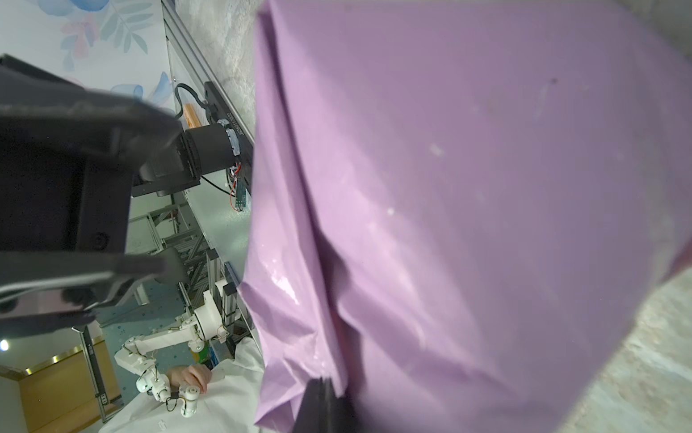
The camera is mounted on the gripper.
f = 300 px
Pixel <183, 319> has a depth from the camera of 104 centimetres.
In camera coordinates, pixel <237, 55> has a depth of 36 centimetres.
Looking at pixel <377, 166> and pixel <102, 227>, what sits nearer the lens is pixel <377, 166>.
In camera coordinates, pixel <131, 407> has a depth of 82 centimetres.
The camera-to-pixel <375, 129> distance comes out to 5 centimetres.
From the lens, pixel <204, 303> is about 103 centimetres away.
